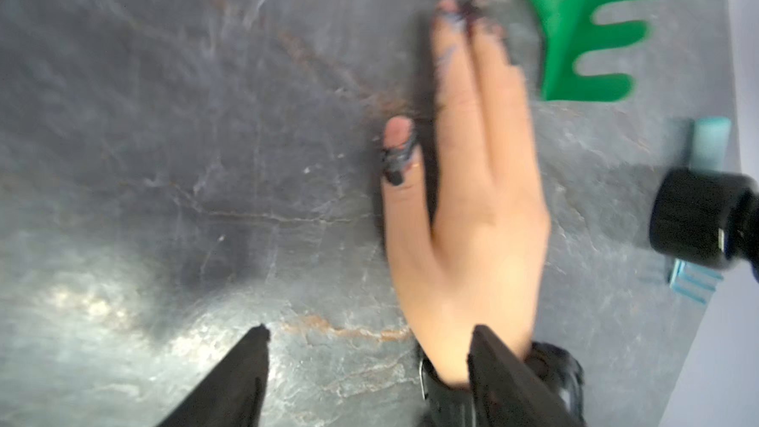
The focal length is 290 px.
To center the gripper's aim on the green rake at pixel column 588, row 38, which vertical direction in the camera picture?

up

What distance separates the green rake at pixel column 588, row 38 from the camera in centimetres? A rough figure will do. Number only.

17

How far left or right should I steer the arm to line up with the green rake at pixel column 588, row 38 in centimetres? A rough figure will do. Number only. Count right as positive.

13

